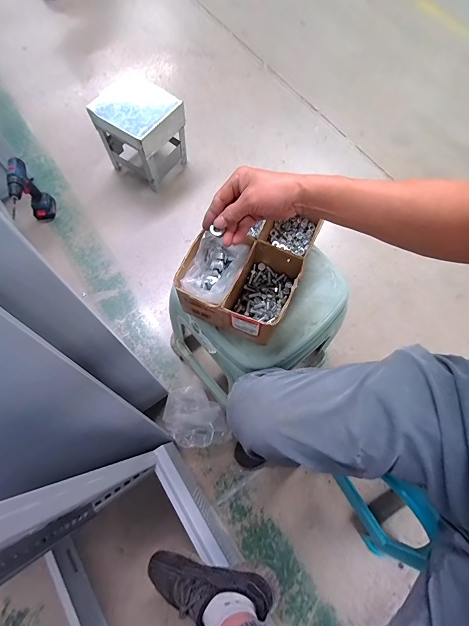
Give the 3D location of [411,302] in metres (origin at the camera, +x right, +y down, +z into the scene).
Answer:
(0.607, -0.036, 1.066)

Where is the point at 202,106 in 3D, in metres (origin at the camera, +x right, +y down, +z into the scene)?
(-0.138, -0.905, 1.365)

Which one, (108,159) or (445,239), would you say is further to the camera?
(108,159)

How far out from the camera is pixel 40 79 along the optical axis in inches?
58.03

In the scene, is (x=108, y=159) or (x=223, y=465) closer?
(x=223, y=465)

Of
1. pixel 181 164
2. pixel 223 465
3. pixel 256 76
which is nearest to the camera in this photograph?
pixel 223 465

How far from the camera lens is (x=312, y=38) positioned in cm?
148.0

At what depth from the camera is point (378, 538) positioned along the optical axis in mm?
734

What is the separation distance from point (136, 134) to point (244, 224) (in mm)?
769

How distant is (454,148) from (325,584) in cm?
169.9

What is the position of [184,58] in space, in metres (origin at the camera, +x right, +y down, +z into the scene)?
(-0.247, -1.254, 1.532)

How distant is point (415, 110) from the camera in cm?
138.7

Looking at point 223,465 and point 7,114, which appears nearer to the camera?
point 223,465

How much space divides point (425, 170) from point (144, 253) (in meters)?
1.327

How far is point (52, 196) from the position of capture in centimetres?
123.8

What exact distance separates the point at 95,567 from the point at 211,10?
7.650 ft

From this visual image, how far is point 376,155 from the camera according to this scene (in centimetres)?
129.8

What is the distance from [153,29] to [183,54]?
0.226 m

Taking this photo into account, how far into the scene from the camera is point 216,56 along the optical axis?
4.787ft

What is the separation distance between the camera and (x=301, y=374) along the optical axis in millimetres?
448

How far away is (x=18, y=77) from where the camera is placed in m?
1.440

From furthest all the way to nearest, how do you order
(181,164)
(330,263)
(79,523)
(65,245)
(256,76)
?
(256,76)
(181,164)
(65,245)
(79,523)
(330,263)

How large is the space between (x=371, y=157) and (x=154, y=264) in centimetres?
99.9
